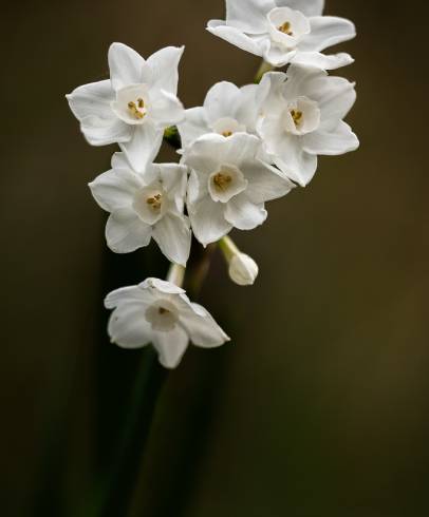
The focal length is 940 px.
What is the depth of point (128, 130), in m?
0.225
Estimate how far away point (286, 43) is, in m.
0.232
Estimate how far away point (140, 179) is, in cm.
22.2
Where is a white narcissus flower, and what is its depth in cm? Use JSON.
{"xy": [131, 102], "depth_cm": 22.9}
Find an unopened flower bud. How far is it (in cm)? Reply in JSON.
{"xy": [239, 264], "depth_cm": 24.3}
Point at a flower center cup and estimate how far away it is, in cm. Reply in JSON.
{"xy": [287, 26], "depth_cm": 23.9}
